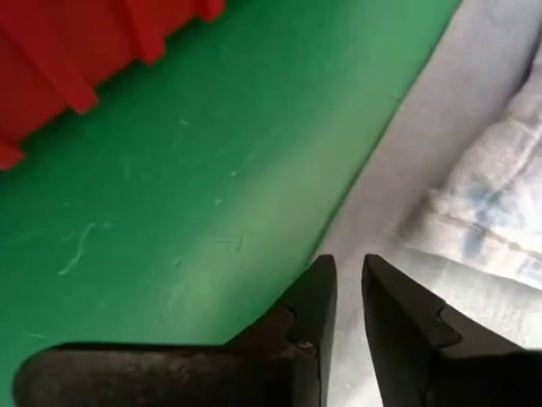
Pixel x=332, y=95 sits 16.4 cm from the camera.
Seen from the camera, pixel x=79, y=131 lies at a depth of 15.2 cm.
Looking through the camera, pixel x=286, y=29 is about 16.9 cm away.
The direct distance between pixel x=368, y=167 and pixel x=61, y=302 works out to 13.0 cm.
